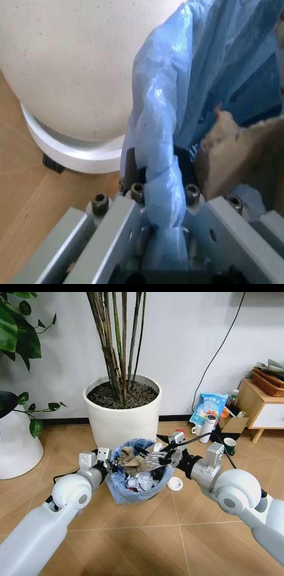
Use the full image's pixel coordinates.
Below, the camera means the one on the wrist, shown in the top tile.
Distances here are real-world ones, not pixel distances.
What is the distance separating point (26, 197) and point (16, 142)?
12.9 cm

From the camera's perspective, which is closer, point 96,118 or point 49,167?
point 96,118

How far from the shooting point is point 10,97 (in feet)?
1.846

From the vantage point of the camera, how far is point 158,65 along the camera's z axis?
3.85 inches

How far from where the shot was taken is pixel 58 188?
46.8cm

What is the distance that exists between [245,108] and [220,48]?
0.059 metres

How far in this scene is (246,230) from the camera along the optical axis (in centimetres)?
7.2

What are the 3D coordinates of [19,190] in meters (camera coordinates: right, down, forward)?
(-0.295, 0.087, 0.452)

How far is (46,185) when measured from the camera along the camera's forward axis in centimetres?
46.7

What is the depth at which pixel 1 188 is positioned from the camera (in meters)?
0.447

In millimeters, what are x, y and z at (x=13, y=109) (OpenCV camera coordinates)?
(-373, -72, 548)

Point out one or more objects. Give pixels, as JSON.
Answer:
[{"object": "crinkly light-blue bag", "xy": [187, 89]}]

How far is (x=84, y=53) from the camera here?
0.237 metres

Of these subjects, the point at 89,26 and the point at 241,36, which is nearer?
the point at 241,36

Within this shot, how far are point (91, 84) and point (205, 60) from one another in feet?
0.533

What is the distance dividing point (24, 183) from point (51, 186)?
6.4cm

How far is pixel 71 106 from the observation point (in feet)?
0.971

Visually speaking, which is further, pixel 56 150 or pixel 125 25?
pixel 56 150
